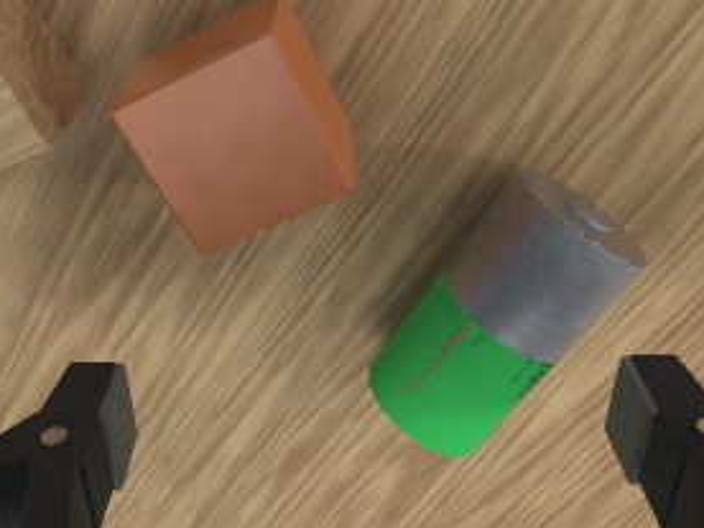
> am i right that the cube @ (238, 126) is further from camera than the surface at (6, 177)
no
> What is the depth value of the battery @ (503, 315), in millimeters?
It's 166 millimeters away.
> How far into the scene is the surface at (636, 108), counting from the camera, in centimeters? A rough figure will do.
Its depth is about 18 centimeters.
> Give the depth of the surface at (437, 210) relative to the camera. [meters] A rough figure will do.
0.19 meters from the camera.
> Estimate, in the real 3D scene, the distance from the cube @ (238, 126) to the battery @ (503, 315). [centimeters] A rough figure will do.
About 7 centimeters, straight-line.
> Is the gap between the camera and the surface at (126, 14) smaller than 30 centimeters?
yes
